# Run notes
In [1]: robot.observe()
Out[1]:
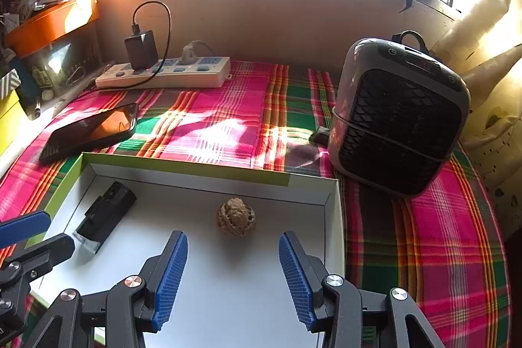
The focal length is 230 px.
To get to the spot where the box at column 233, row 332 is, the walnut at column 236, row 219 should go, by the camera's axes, 0.2 centimetres left, 7.4 centimetres down and 2.9 centimetres back.
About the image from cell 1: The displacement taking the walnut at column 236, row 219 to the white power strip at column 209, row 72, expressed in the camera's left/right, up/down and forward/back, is 3.6 centimetres left, 18.7 centimetres up and 16.0 centimetres forward.
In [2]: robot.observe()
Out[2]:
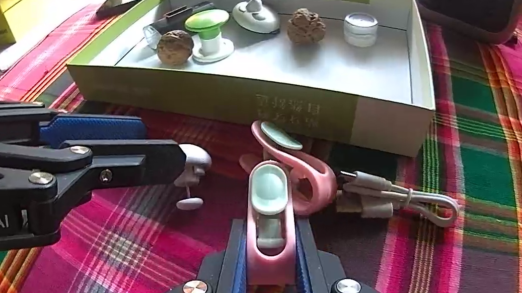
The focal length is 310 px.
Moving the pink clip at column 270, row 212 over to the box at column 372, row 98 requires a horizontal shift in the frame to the right.
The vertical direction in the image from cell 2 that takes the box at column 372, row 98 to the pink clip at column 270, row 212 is down.
